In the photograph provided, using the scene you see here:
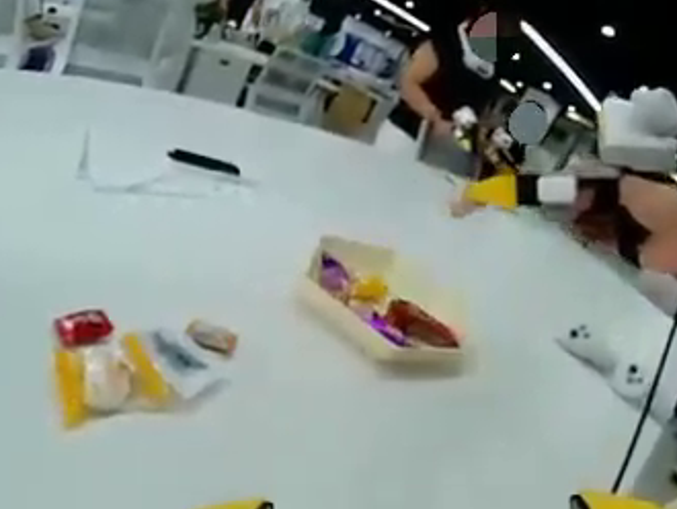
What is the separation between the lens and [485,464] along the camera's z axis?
1.055ft

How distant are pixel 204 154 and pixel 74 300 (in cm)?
44.9

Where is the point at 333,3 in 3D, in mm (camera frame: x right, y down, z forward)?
(-139, -2300, 3525)

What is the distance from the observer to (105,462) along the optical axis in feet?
0.67

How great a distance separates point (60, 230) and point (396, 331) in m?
0.35

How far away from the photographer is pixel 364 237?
668 millimetres

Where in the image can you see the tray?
(374, 304)

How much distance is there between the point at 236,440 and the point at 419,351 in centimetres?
19.3

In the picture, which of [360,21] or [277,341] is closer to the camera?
[277,341]

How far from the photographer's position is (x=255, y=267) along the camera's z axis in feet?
1.51

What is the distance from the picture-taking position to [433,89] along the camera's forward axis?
164.7cm

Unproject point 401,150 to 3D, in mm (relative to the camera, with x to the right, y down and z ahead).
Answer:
(240, -415, 1694)

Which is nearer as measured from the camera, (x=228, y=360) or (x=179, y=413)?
(x=179, y=413)

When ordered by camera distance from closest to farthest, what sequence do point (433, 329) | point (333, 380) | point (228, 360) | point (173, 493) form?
point (173, 493) → point (228, 360) → point (333, 380) → point (433, 329)

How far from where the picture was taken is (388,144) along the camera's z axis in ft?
5.74

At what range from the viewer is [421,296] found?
1.760ft

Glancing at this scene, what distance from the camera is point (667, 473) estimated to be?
5.821ft

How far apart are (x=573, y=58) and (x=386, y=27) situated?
245.3cm
